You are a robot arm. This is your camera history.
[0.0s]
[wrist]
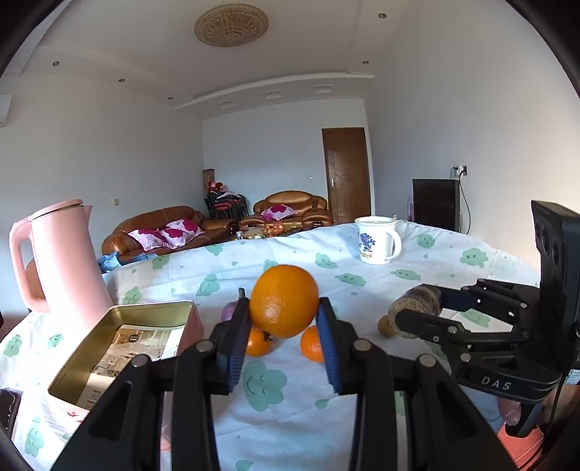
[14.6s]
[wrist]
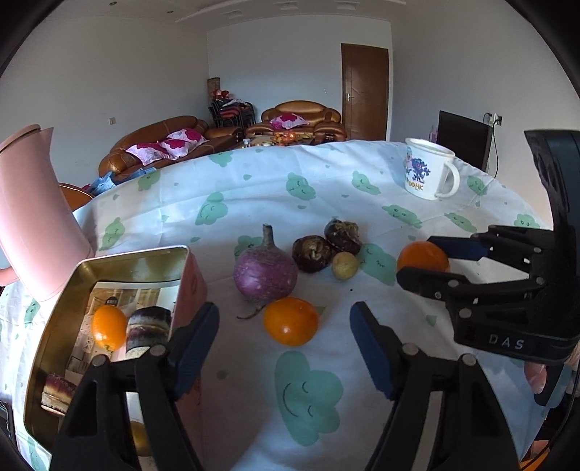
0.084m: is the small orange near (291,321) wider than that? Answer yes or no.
No
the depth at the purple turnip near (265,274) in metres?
0.161m
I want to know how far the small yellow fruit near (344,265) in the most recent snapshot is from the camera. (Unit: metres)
0.190m
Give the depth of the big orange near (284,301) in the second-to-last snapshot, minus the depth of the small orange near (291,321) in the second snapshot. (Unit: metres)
-0.037m
